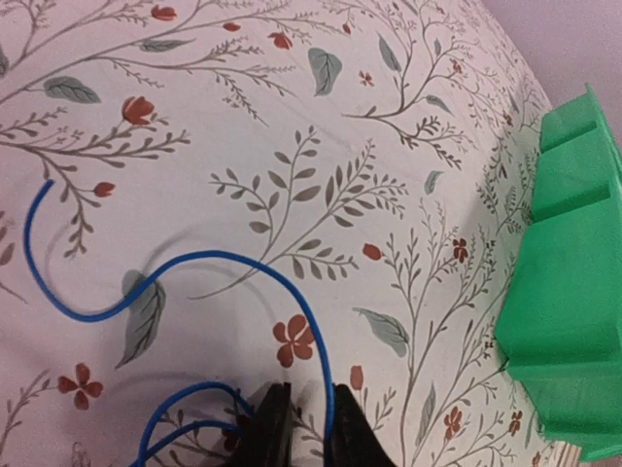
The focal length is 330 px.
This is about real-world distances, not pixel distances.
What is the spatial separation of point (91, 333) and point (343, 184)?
0.104 m

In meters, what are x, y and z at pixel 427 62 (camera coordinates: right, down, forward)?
(0.084, -0.117, 0.203)

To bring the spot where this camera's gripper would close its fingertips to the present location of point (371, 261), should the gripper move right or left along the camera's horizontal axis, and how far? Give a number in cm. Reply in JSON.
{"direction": "right", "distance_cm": 2.5}

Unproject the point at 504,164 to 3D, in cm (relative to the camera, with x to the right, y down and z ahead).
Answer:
(15.1, -4.9, 22.1)

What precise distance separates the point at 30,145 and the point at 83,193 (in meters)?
0.026

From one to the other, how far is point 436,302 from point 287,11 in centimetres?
16.3

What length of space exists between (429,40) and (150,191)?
23.3 cm

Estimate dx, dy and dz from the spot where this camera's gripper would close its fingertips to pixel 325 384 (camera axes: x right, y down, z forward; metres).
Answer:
(0.005, -0.001, 0.007)

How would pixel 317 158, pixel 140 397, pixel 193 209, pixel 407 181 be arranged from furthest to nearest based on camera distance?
pixel 407 181 → pixel 317 158 → pixel 193 209 → pixel 140 397

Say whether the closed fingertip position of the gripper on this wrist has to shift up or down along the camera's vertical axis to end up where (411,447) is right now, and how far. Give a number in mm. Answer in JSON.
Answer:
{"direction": "down", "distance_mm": 41}

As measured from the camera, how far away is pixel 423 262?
14.4 centimetres

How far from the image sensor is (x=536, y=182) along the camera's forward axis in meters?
0.241

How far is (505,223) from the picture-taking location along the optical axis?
7.76 inches

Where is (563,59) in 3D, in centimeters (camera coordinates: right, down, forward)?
(42.3, -28.0, 38.6)

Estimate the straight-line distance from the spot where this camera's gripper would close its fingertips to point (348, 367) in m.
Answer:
0.023

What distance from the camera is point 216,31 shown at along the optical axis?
12.2 cm

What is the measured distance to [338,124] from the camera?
0.461ft

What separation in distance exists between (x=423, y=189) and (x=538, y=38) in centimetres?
49.7

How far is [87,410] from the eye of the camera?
0.224ft

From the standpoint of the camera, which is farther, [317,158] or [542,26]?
[542,26]

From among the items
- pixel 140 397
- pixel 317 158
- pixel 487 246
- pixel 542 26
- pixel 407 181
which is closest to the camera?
pixel 140 397

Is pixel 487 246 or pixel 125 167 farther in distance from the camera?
pixel 487 246

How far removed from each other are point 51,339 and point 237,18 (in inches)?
5.73

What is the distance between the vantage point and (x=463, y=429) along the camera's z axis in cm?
13.2

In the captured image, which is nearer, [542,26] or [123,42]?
[123,42]

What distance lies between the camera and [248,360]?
0.313 feet

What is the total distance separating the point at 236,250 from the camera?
4.07 inches
